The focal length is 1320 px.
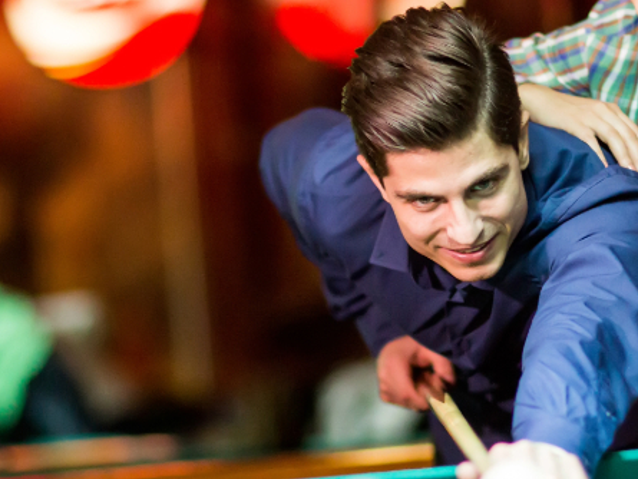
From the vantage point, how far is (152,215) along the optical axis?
7.05m

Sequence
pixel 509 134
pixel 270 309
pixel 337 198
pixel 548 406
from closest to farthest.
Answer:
pixel 548 406
pixel 509 134
pixel 337 198
pixel 270 309

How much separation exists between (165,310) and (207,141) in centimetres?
94

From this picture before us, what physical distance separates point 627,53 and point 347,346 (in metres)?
3.80

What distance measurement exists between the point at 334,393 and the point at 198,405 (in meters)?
1.47

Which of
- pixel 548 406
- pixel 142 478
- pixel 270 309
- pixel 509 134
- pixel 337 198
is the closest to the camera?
pixel 548 406

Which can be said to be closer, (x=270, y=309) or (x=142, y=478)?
(x=142, y=478)

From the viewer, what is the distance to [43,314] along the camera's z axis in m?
7.03

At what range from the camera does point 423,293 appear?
2.26m

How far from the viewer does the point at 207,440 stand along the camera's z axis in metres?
6.21

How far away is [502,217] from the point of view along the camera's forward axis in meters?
1.98

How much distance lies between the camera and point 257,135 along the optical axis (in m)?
6.60

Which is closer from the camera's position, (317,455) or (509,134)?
(509,134)

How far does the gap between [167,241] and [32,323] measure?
84 cm

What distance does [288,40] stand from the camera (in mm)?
6232

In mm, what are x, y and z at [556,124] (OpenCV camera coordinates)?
(413, -200, 2264)

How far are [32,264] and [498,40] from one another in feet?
17.6

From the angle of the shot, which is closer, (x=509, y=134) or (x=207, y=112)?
(x=509, y=134)

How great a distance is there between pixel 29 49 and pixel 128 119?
3.83 ft

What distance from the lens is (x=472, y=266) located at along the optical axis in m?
2.02

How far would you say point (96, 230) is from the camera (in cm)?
710

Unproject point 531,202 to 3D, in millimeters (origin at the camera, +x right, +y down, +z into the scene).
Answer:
(343, -59, 2116)

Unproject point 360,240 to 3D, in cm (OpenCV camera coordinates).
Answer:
(8, 0, 240)
